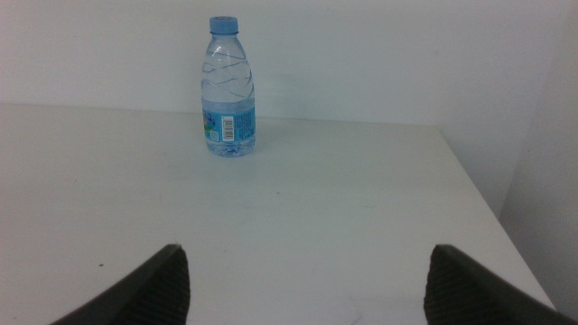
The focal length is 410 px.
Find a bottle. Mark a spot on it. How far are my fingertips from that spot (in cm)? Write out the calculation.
Where the fingertips would meet: pixel (311, 271), depth ≈ 11.9 cm
Bottle: pixel (228, 89), depth ≈ 48.4 cm
Forward = object depth - fingertip depth = 48.4 - 11.9 = 36.5 cm
Right of the fingertips ≈ -7.9 cm
Down from the fingertips ≈ -11.8 cm
Total distance = √(forward² + right² + down²) = √(36.5² + (-7.9)² + (-11.8)²) = 39.2 cm
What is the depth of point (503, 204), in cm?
71.9
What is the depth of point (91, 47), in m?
0.617
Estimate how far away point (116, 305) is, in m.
0.081
